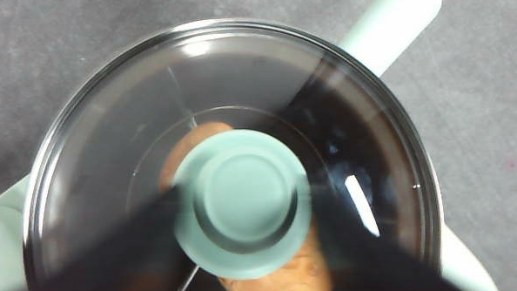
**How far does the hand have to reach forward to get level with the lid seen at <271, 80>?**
6.3 centimetres

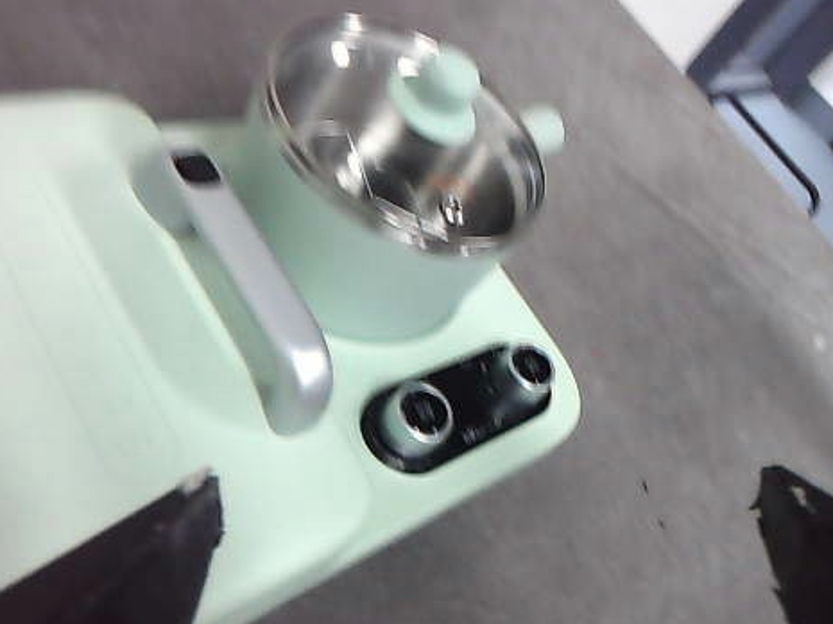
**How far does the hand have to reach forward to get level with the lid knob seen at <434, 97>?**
29.9 centimetres

